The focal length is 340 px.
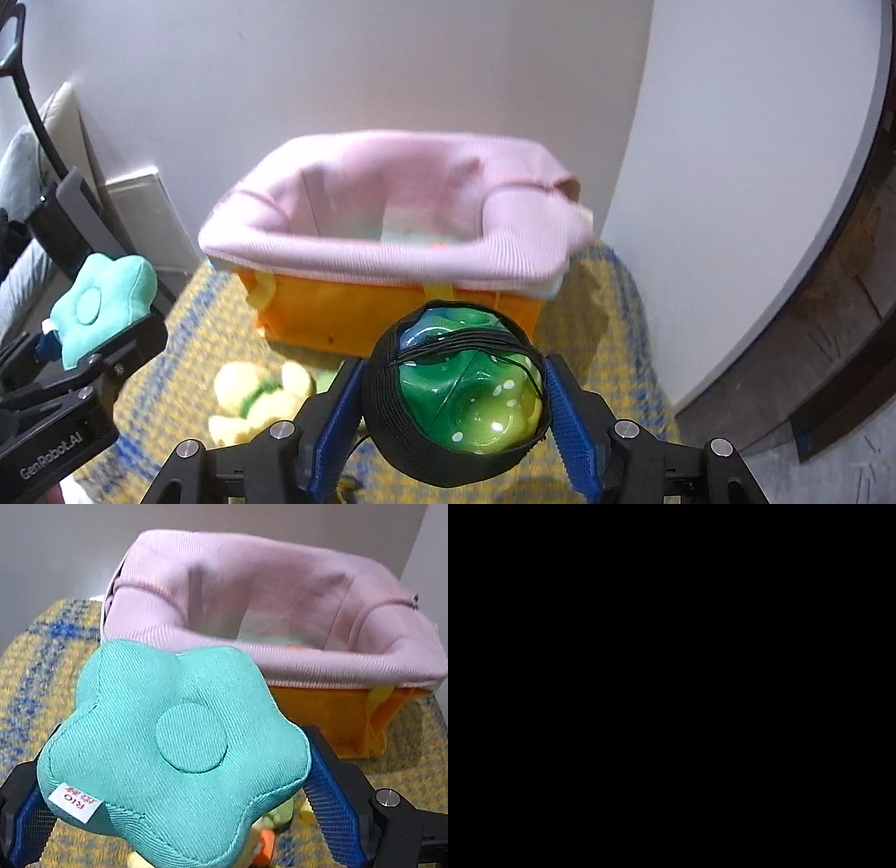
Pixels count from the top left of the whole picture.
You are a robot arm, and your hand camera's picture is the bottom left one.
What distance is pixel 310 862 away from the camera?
0.27 meters

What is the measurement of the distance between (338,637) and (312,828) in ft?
0.68

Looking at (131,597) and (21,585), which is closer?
(131,597)

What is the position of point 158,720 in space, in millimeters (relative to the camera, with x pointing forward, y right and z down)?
(95, -18, 10)

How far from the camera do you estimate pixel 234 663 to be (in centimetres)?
11.1

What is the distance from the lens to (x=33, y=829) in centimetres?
7.2

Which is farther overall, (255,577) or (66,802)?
(255,577)

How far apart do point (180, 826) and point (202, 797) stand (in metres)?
0.01

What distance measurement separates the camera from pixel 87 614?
442 millimetres

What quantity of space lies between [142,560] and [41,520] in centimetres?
23.0

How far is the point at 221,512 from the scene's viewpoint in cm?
44.3

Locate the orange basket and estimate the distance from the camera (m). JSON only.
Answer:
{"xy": [335, 714], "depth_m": 0.307}

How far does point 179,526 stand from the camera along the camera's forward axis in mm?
447

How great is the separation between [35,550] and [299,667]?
1.367ft

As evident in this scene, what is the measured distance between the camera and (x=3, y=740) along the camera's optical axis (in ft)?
0.96

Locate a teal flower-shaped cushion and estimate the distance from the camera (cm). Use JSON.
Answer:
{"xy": [173, 747], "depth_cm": 9.1}

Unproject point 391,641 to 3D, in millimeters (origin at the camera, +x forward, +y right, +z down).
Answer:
(285, 154, -36)

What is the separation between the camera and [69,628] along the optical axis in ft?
1.36

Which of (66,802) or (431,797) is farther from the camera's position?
(431,797)
